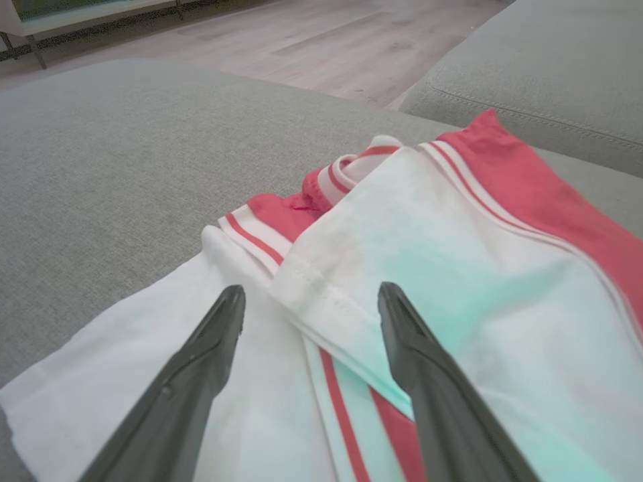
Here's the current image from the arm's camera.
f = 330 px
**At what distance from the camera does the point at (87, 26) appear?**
about 173.0 cm

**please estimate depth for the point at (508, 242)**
about 13.0 cm

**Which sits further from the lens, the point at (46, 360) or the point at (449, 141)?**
the point at (449, 141)

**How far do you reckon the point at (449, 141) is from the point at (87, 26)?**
about 230.0 cm

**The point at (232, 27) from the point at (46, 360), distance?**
about 236.4 cm

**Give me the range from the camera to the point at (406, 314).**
about 9.1 cm

